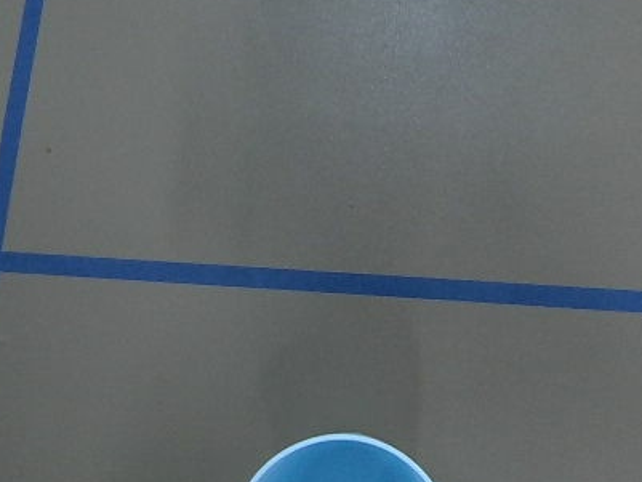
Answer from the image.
the spot at 29,146 camera distance (mm): 372
the spot at 210,429 observed depth (mm): 349
viewer distance to the spot at 152,165 (mm): 366
estimated 3D distance, the spot at 152,165 to the spot at 210,429 (mm): 130
the spot at 66,245 depth from viewpoint (mm): 364
distance the spot at 458,455 to the spot at 29,146 (mm): 256
the spot at 458,455 z-depth (mm): 340
